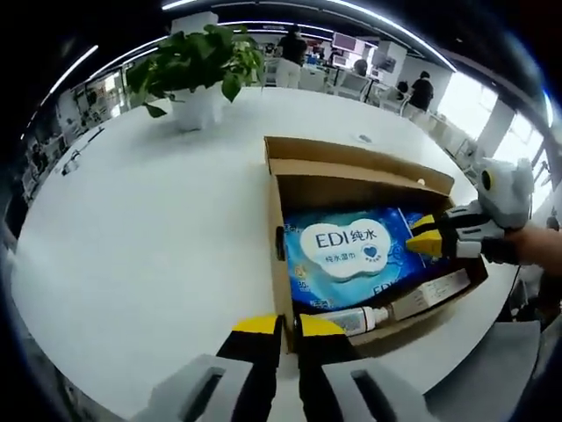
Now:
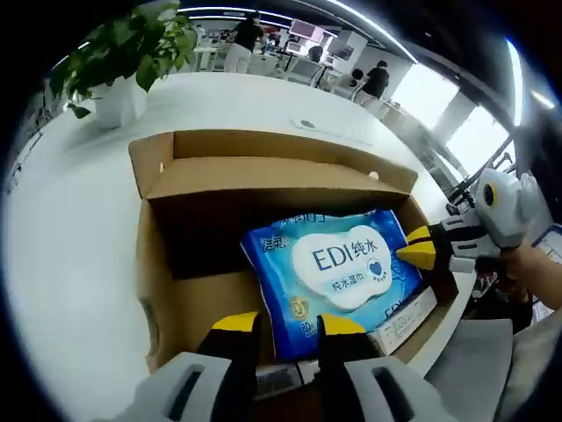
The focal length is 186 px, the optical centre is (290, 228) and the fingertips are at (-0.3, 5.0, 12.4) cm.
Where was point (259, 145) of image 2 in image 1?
[333, 153]
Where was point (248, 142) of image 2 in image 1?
[325, 151]
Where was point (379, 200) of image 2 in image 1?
[415, 200]
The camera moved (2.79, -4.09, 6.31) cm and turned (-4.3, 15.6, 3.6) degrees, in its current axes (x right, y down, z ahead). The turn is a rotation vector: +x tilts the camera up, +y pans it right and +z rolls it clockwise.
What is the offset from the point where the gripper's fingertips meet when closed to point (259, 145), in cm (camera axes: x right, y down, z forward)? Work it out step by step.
In image 1: (333, 153)
Lens distortion: too large to triangulate
Depth by eye ≈ 24.9 cm
Right of the camera ≈ -4.5 cm
Down from the camera ≈ -12.1 cm
Offset = (right, down, depth) - fingertips = (-4.5, -12.1, 24.9) - (-0.3, 5.0, 12.4) = (-4.2, -17.1, 12.5) cm
Between the fingers? no
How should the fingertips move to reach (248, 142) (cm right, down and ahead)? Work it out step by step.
In image 1: (325, 151)
Lens distortion: too large to triangulate
Depth by eye ≈ 24.0 cm
Right of the camera ≈ -5.9 cm
Down from the camera ≈ -12.2 cm
Offset = (right, down, depth) - fingertips = (-5.9, -12.2, 24.0) - (-0.3, 5.0, 12.4) = (-5.6, -17.2, 11.6) cm
Between the fingers? no
